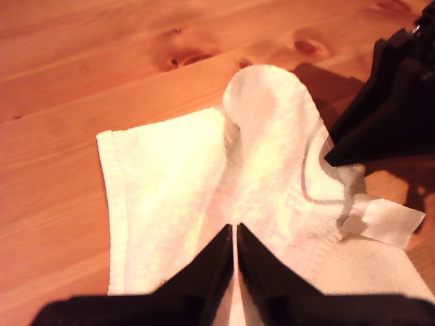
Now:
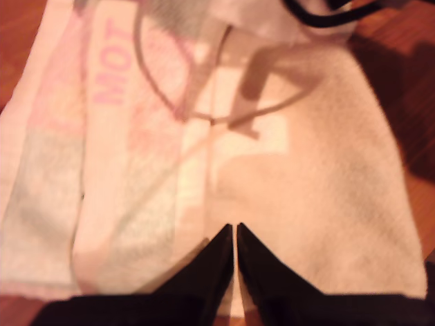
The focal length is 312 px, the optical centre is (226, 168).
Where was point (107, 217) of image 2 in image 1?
hidden
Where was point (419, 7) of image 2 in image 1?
out of view
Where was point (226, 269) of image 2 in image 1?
on the gripper
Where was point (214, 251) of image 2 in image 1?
on the gripper
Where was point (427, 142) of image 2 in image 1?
out of view
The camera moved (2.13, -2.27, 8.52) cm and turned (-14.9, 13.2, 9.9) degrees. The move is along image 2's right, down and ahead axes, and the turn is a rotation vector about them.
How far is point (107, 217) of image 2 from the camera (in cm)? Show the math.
In image 1: hidden, so can't triangulate
Depth by eye ≈ 15.2 cm
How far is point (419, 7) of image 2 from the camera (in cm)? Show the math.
In image 1: out of view, so can't triangulate
Depth by eye ≈ 23.7 cm
